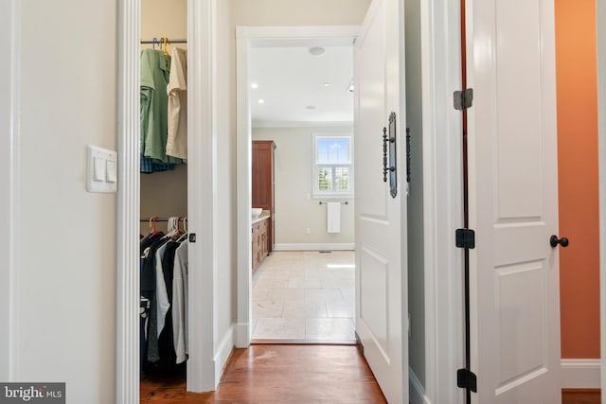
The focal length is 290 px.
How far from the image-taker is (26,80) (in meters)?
0.53

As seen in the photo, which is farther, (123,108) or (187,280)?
(187,280)

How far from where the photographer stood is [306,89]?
4652mm

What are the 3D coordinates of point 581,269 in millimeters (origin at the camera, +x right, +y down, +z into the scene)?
(1619, 390, 1693)

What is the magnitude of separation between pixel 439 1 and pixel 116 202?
1.53m

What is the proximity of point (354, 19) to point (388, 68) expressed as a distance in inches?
40.6

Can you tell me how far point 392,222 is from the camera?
4.72 ft

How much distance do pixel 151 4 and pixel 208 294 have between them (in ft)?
6.44

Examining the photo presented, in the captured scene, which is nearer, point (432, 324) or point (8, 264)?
point (8, 264)

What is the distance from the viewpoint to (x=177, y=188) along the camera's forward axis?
2039mm

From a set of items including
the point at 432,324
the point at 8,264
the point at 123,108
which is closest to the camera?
the point at 8,264

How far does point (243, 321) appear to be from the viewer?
84.5 inches

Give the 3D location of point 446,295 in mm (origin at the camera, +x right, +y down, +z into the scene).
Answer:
(638, 417, 1298)

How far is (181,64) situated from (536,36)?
190 cm

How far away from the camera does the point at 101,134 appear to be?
740mm

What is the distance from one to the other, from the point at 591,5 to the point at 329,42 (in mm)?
1578

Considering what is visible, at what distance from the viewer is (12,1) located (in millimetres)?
500

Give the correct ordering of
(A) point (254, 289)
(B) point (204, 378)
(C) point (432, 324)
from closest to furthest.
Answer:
(C) point (432, 324) → (B) point (204, 378) → (A) point (254, 289)

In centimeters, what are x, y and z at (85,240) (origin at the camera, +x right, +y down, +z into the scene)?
(-51, 9, 68)

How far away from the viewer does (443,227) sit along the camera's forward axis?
130 centimetres

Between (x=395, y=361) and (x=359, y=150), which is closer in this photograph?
(x=395, y=361)

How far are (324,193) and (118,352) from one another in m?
5.93

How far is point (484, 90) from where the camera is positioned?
1251 millimetres
